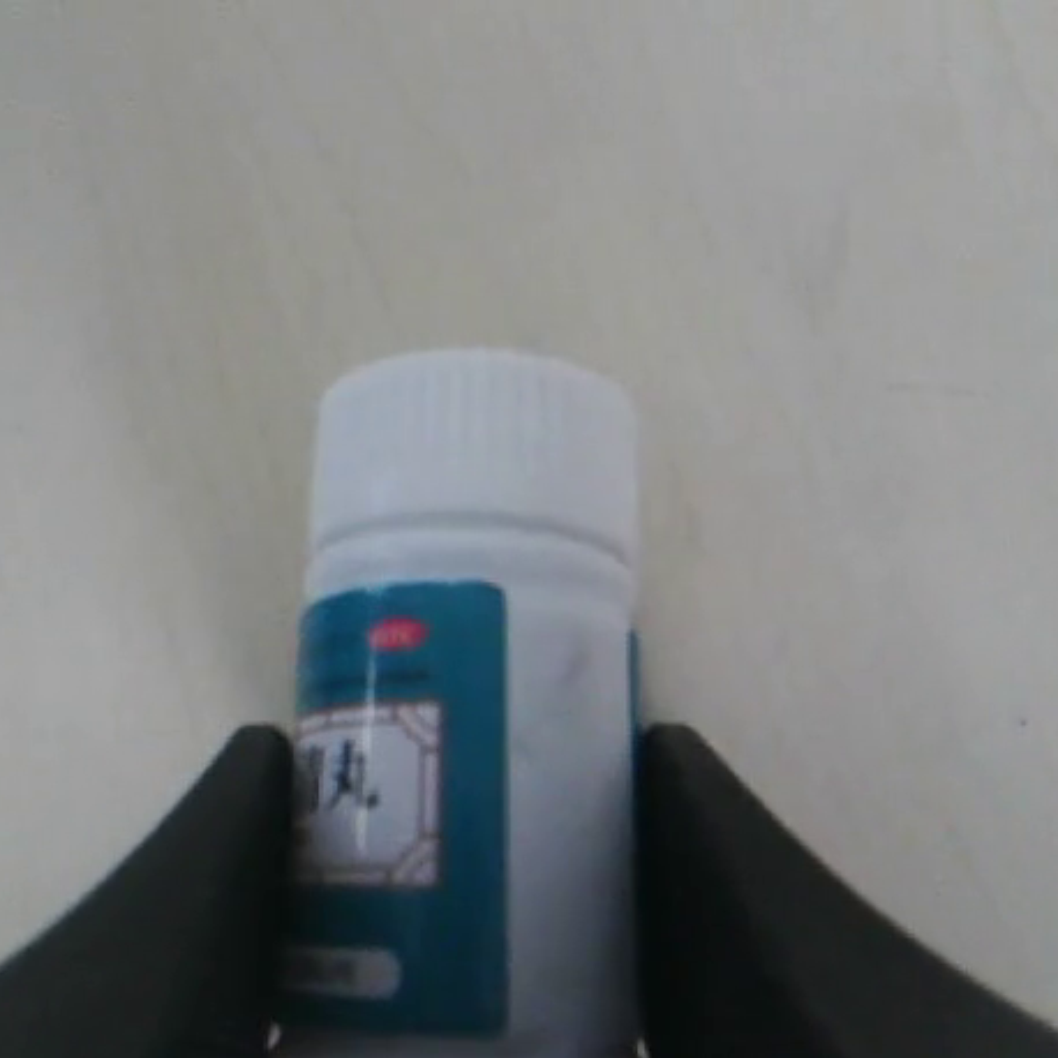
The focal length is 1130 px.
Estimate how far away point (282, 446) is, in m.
0.154
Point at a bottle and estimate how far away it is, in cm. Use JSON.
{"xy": [458, 971], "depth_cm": 9.2}
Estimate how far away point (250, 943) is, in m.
0.090
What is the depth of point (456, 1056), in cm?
9.0
